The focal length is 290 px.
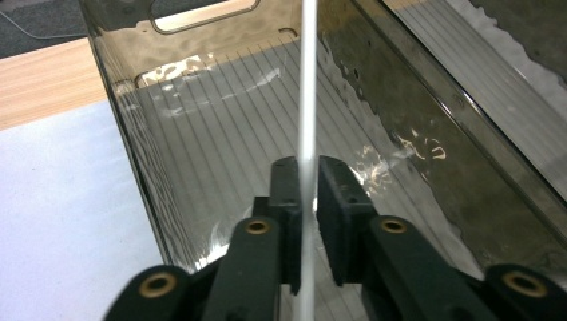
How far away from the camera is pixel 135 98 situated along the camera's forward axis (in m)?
0.214

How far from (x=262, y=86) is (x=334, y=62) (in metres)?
0.062

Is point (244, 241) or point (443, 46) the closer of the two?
point (244, 241)

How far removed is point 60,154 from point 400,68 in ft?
0.780

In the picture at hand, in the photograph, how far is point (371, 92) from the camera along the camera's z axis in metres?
0.208

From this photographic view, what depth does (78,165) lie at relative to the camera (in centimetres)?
20.2

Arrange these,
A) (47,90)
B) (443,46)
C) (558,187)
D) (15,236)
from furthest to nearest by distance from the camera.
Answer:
(443,46) > (47,90) > (558,187) > (15,236)

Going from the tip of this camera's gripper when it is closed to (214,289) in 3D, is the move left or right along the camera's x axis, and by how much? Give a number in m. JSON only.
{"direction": "left", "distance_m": 0.022}

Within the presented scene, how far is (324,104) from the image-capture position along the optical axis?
234mm

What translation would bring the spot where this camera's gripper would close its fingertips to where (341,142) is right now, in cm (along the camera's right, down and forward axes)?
(3.5, -2.2, 10.8)

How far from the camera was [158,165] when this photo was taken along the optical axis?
18.2cm

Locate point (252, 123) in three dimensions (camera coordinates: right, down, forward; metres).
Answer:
(-0.024, -0.029, 0.223)

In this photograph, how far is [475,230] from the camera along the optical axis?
166mm

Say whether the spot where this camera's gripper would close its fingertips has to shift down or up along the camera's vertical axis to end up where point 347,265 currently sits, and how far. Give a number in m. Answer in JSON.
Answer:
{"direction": "down", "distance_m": 0.020}

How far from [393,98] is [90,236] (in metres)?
0.214

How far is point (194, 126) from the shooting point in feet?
0.719

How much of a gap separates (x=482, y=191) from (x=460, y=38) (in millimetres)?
200

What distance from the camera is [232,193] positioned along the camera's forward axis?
19.9 cm

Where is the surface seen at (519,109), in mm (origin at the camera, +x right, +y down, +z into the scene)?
(204, -45, 249)

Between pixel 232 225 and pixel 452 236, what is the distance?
143 mm

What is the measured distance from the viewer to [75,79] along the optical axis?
0.251 metres

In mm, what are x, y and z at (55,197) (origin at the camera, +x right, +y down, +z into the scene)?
(-152, 24, 192)

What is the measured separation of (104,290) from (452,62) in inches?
12.83

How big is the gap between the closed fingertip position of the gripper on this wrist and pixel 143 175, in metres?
0.072

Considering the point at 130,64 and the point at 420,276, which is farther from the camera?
the point at 130,64

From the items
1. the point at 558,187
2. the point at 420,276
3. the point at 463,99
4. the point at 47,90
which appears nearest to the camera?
the point at 420,276

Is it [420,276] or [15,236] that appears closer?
[420,276]
